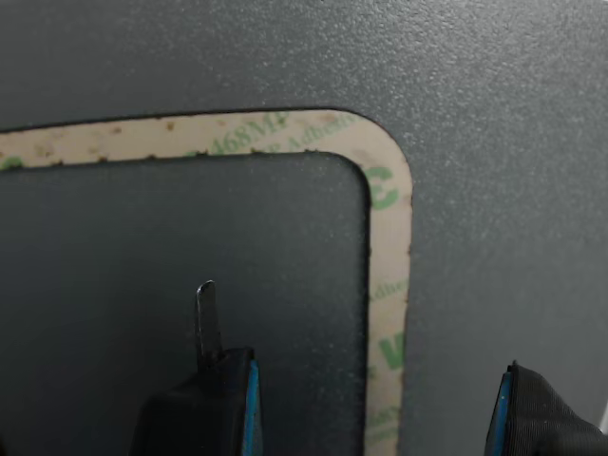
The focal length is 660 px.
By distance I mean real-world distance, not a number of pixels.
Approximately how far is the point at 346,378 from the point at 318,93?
85 mm

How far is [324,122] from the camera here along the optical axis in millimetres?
159

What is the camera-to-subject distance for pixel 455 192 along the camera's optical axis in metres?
0.173

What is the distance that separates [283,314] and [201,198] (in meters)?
0.041

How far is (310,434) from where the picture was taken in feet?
0.666

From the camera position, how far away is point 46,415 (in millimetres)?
202

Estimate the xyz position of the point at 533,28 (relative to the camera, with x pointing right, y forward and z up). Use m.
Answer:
(0.058, 0.155, 0.057)

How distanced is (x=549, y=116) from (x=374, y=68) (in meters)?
0.050

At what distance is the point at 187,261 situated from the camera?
7.08 inches

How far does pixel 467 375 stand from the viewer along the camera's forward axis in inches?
7.68

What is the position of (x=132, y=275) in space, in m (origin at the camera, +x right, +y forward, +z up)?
(-0.052, 0.181, -0.009)

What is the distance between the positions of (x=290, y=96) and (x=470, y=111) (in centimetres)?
4.7

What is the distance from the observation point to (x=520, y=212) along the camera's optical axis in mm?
175

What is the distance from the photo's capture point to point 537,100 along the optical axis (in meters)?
0.163

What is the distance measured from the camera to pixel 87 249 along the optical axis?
17.8 centimetres

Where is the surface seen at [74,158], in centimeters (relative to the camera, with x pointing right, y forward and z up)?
(-6.4, 16.4, 2.3)

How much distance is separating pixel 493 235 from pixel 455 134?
1.23 inches

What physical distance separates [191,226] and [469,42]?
3.51 inches
